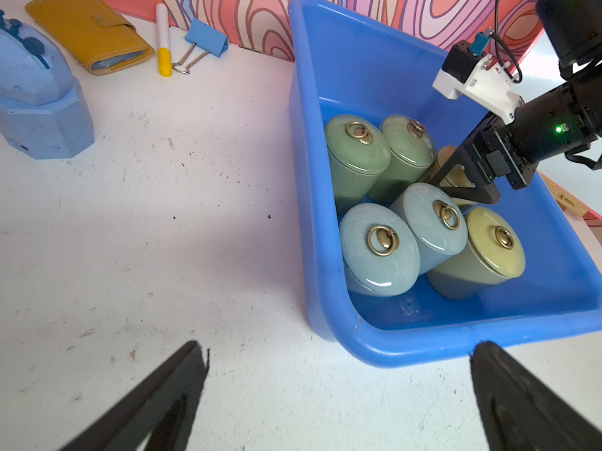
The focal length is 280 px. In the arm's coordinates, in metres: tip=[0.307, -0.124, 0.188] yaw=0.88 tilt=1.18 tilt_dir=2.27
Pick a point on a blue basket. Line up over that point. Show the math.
Blue basket: at (365, 71)
Spot straight below the gripper: (249, 404)
Offset right in the picture ≈ 0.090 m
Offset up in the picture ≈ 0.395 m
Picture right, in the arm's axes = (cos(yaw), sin(yaw)) = (cos(0.88), sin(0.88)) = (0.637, 0.771)
Picture up, in the arm's axes = (-sin(yaw), cos(yaw)) = (-0.771, 0.637)
Move = offset right × picture right + offset up × picture up = 0.090 × (0.637, 0.771) + 0.395 × (-0.771, 0.637) = (-0.247, 0.321) m
New position = tip + move = (0.307, -0.124) + (-0.247, 0.321) = (0.060, 0.197) m
Distance to move = √((-0.247)² + 0.321²) = 0.405 m
Lined up to begin with (within 0.02 m)? 0.405 ≥ 0.02, so no
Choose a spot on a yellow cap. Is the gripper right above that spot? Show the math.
Yellow cap: at (163, 54)
Spot straight below the gripper: (249, 404)
Offset right in the picture ≈ -0.175 m
Offset up in the picture ≈ 0.339 m
Picture right, in the arm's axes = (cos(yaw), sin(yaw)) = (cos(0.88), sin(0.88)) = (0.637, 0.771)
Picture up, in the arm's axes = (-sin(yaw), cos(yaw)) = (-0.771, 0.637)
Move = offset right × picture right + offset up × picture up = -0.175 × (0.637, 0.771) + 0.339 × (-0.771, 0.637) = (-0.373, 0.081) m
New position = tip + move = (0.307, -0.124) + (-0.373, 0.081) = (-0.066, -0.043) m
Distance to move = √((-0.373)² + 0.081²) = 0.382 m
Lined up (within 0.02 m)? 0.382 ≥ 0.02, so no
